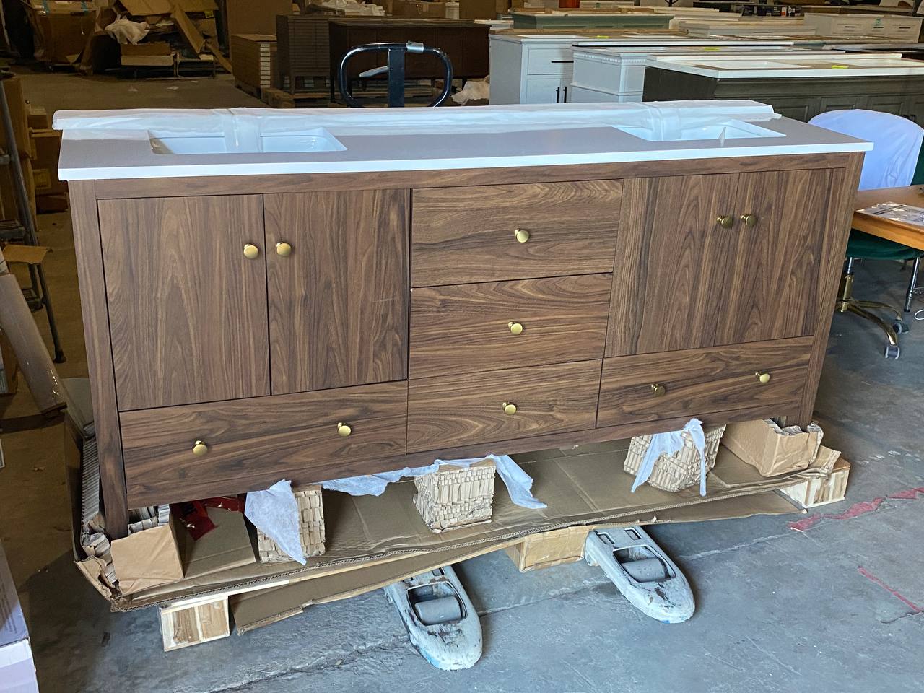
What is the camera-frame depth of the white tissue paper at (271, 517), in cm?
204.5
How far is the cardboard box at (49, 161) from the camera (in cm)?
515.6
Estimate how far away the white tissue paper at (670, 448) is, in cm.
247.7
